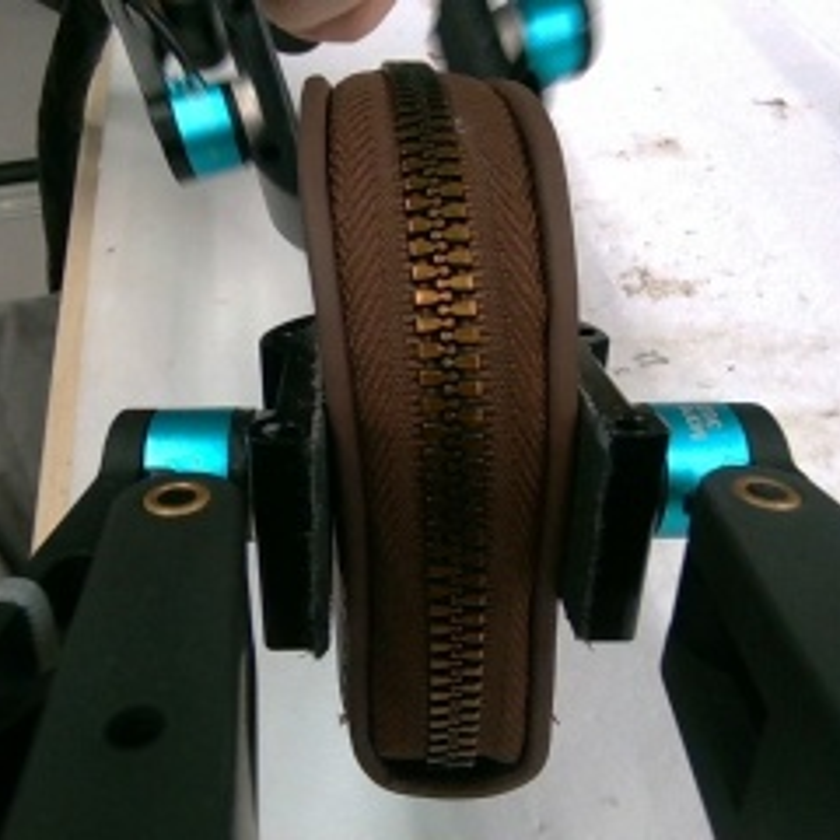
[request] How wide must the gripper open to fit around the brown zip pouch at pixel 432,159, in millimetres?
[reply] 29
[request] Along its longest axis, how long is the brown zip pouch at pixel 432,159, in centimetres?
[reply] 9.9
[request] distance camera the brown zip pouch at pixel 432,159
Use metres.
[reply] 0.088
